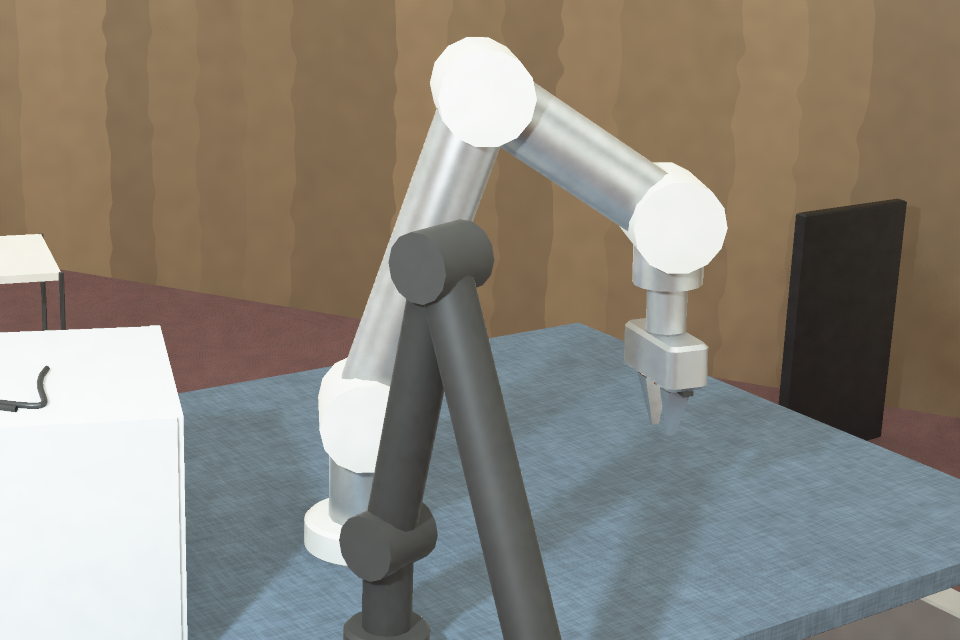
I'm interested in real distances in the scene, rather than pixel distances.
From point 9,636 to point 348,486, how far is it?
1.317 feet

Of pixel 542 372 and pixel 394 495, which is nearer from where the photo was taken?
pixel 394 495

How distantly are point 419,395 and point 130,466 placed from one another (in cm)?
25.4

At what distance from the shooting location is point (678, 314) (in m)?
1.700

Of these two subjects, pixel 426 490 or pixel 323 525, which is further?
pixel 426 490

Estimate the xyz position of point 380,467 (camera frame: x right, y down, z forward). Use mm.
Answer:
(-87, 129, 1440)

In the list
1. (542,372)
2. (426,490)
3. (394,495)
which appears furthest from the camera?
(542,372)

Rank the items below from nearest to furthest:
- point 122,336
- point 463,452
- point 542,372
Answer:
point 463,452 < point 122,336 < point 542,372

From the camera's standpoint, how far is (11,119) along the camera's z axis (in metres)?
5.439

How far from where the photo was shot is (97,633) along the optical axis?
1442 millimetres

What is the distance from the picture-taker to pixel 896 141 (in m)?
4.282

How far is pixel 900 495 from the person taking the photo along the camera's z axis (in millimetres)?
1940

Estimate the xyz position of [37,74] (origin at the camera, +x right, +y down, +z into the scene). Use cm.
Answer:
(-143.8, -79.8, 535.0)

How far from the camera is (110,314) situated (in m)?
5.037

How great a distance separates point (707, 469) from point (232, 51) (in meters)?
3.355

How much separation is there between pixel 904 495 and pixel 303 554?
28.31 inches

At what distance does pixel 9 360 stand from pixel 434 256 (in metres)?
0.457

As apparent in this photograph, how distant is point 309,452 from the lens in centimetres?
200.7

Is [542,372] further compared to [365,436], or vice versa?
[542,372]

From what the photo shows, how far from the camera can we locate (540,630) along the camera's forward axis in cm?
132.4

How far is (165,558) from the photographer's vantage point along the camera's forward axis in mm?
1438

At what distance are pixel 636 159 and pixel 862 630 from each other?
1.322 meters

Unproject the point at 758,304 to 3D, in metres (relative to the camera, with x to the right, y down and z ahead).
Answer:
(0.769, -0.043, 4.547)
